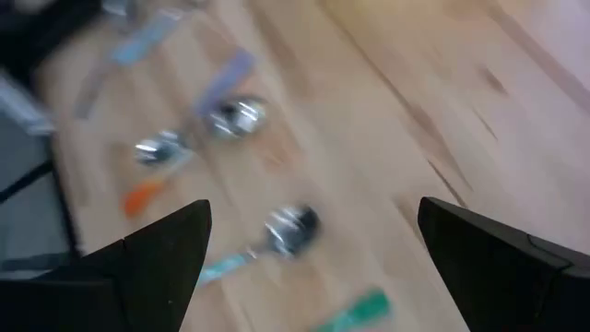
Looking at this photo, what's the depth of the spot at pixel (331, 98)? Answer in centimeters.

29.6 centimeters, roughly.

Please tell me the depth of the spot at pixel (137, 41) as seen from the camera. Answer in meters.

Estimated at 0.384 meters.

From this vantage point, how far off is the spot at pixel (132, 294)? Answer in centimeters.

Maybe 6.3 centimeters.

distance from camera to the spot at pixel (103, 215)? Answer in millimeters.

The spot at pixel (103, 215) sits about 342 millimeters away.

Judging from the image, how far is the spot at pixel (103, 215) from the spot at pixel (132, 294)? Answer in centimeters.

The distance is about 33.5 centimeters.

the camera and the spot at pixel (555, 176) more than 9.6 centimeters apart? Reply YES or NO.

YES.

